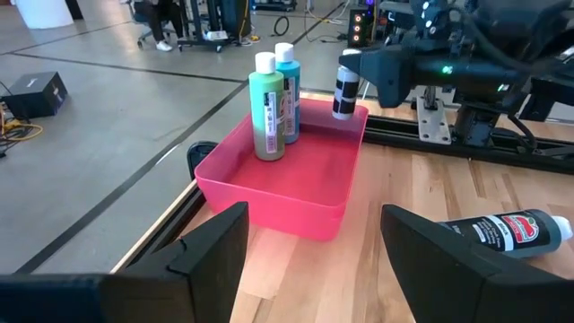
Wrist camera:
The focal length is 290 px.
| the pink tray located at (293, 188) separation from fingertips | 313 mm |
| the cap located at (265, 56) left or right of hand | left |
| alignment offset from the gripper's centerline to the paint bottle located at (265, 79) | left 44 mm, up 29 mm |
| the cap located at (265, 56) depth (from camera) | 392 mm |
| fingertip plane to the paint bottle located at (265, 79) | 318 mm |
| TCP aim correction toward the blue bottle located at (288, 65) | left 13 mm, up 45 mm |
